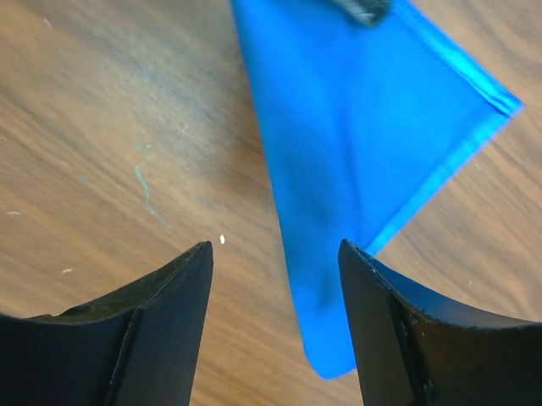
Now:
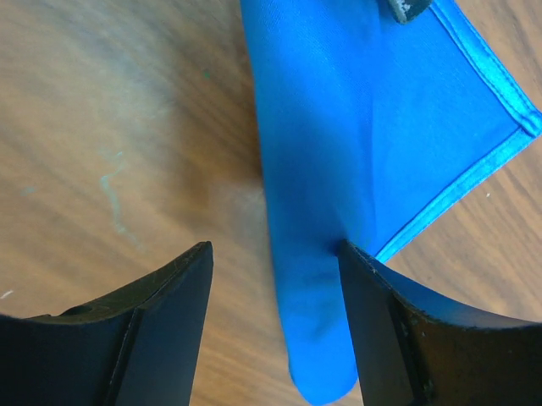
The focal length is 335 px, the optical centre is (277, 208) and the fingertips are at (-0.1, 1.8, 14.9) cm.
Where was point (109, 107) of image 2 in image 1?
[140, 109]
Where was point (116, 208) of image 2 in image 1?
[147, 193]
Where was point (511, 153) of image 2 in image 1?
[489, 132]
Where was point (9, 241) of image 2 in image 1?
[69, 225]
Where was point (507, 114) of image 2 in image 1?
[480, 97]
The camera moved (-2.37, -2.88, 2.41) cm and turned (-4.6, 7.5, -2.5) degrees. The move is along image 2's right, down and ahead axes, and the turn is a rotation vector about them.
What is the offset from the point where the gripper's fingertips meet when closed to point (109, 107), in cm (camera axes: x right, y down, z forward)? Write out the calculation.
In image 1: (140, 109)
Lens distortion: small
Corrected for the turn = (140, 109) rotated by (4.6, -7.5, 2.5) degrees = (86, 64)
Parallax in y = 64 - 107 = -43 px
Pixels from centre = 64 - 208 = -144 px
Depth = (focal length * move down - pixels from centre * move ahead) / parallax = (335 * (-2.88) - (-144) * 2.41) / (-43) = (-964.8 - (-347.04)) / (-43) = -617.76 / (-43) = 14.4 cm
Right of the camera = (x - centre x) * depth / focal length = (109 - 277) * 14.4 / 335 = -7.2 cm
Down from the camera = (y - centre y) * depth / focal length = (107 - 208) * 14.4 / 335 = -4.3 cm
Offset = (right, down, depth) - fingertips = (-7.2, -4.3, 14.4) - (-0.1, 1.8, 14.9) = (-7.1, -6.1, -0.5) cm
Would the fingertips close on that exact spot? no
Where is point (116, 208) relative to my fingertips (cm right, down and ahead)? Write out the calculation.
In image 1: (147, 193)
Lens distortion: small
Corrected for the turn = (147, 193) rotated by (4.6, -7.5, 2.5) degrees = (94, 157)
Parallax in y = 157 - 208 = -51 px
Pixels from centre = 157 - 208 = -51 px
Depth = (focal length * move down - pixels from centre * move ahead) / parallax = (335 * (-2.88) - (-51) * 2.41) / (-51) = (-964.8 - (-122.91)) / (-51) = -841.89 / (-51) = 16.5 cm
Right of the camera = (x - centre x) * depth / focal length = (116 - 277) * 16.5 / 335 = -7.9 cm
Down from the camera = (y - centre y) * depth / focal length = (208 - 208) * 16.5 / 335 = 0.0 cm
Offset = (right, down, depth) - fingertips = (-7.9, 0.0, 16.5) - (-0.1, 1.8, 14.9) = (-7.8, -1.8, 1.6) cm
Would the fingertips close on that exact spot? no
